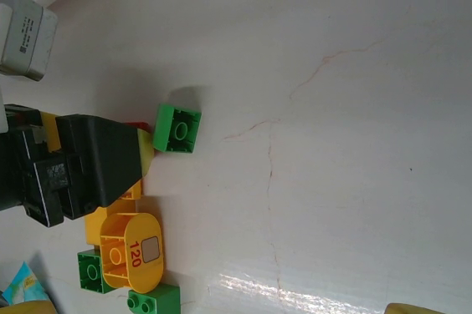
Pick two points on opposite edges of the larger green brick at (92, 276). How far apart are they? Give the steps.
True size ≈ 3.7 cm
Endpoints: (82, 252), (99, 293)
Apparent size = √((99 − 82)² + (293 − 252)²) = 44 px
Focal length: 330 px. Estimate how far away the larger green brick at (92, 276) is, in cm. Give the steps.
Depth = focal length × true size ÷ apparent size = 330 × 3.7 ÷ 44 = 27.8 cm
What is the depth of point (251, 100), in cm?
22.1
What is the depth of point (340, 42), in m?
0.19
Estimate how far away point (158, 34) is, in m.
0.26
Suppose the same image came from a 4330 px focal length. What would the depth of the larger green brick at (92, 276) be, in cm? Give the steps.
Depth = focal length × true size ÷ apparent size = 4330 × 3.7 ÷ 44 = 364.1 cm
